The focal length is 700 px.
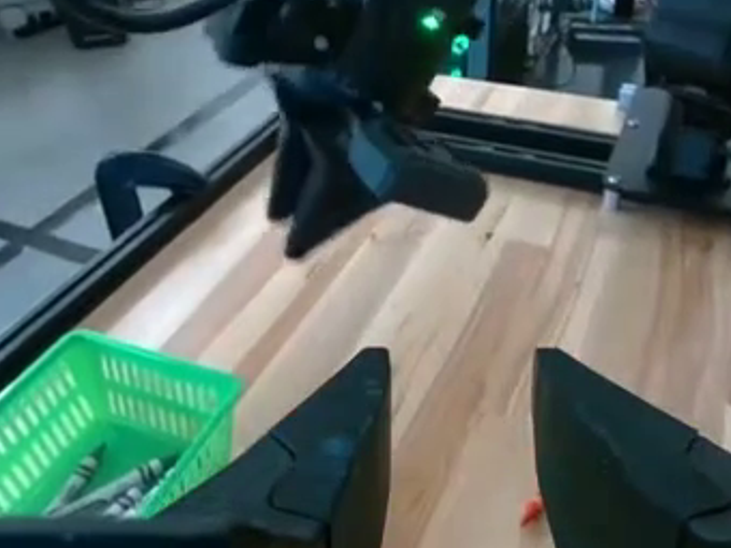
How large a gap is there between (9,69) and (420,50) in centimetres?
339.8

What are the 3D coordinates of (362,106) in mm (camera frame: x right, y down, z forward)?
(-1, -75, 310)

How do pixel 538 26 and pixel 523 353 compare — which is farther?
pixel 538 26

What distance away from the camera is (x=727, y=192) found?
1.710 feet

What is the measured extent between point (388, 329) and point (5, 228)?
80.26 inches

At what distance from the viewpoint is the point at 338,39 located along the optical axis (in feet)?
0.994

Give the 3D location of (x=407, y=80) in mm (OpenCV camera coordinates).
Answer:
(19, -87, 311)

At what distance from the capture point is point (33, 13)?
11.696 feet

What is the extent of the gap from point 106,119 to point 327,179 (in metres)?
2.662

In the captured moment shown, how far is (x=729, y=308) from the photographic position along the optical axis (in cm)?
45.8

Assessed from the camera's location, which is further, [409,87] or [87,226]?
[87,226]

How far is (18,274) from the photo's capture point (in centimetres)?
197.1

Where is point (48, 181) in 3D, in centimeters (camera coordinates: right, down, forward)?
(-106.0, -31.1, 238.4)

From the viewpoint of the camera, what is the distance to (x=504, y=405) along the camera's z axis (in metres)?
0.406

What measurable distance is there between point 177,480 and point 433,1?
23.9 centimetres

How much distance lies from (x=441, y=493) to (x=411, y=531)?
27 mm

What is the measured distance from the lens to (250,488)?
64 mm

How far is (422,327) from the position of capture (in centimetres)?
46.2

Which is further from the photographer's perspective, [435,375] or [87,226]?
[87,226]

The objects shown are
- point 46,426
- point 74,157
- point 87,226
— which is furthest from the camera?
point 74,157

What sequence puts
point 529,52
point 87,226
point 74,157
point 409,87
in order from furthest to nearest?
1. point 74,157
2. point 529,52
3. point 87,226
4. point 409,87

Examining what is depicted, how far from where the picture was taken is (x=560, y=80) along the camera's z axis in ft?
7.703

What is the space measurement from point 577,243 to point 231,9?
1.096 ft
